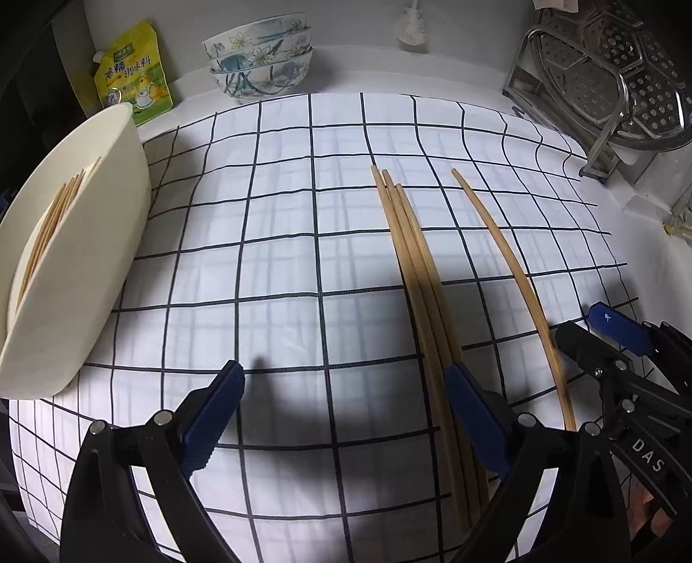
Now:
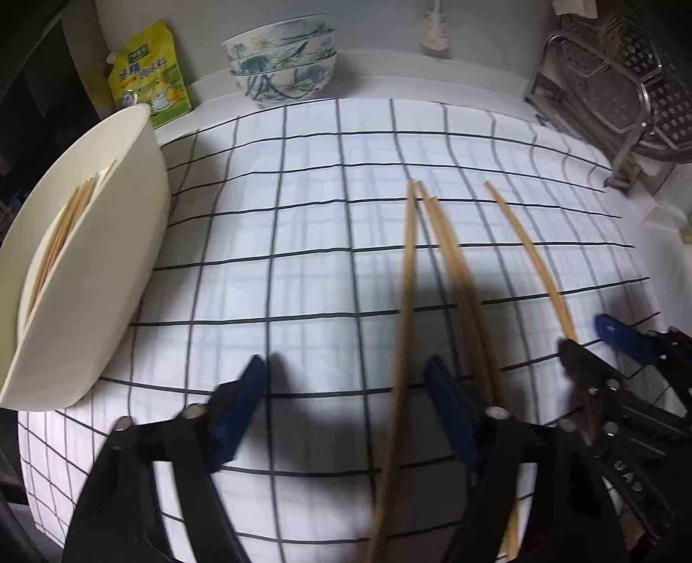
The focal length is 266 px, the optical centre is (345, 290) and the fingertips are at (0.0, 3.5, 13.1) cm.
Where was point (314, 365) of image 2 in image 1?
[278, 342]
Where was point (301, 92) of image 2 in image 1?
[277, 88]
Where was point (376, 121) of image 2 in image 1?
[346, 114]
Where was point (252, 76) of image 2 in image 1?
[230, 74]
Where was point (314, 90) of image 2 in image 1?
[289, 86]
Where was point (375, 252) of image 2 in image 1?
[339, 236]
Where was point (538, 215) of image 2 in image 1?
[506, 201]
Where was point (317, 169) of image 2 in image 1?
[287, 161]
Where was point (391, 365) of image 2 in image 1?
[352, 341]
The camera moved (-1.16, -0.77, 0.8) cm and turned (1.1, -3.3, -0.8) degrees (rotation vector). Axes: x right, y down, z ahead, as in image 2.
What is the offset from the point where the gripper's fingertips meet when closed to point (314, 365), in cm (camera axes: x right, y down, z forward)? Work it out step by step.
Match in image 1: (278, 342)
Lens distortion: too large to triangulate
Depth by eye: about 12.4 cm
Right of the camera = (x - centre x) * depth / focal length = (314 - 345) * 12.4 / 266 = -1.4 cm
Down from the camera = (y - centre y) * depth / focal length = (365 - 290) * 12.4 / 266 = 3.5 cm
Offset = (right, down, depth) - fingertips = (-1.4, 3.5, 12.4) - (0.0, 3.5, 13.1) = (-1.4, 0.0, -0.7) cm
Between the fingers? yes
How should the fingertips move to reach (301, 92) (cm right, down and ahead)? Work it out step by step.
Match in image 1: (277, 88)
Lens distortion: too large to triangulate
Depth by eye: about 21.1 cm
Right of the camera: about -4.5 cm
Down from the camera: about -20.0 cm
Offset = (right, down, depth) - fingertips = (-4.5, -20.0, 21.1) - (0.0, 3.5, 13.1) = (-4.5, -23.5, 8.0) cm
Between the fingers? no
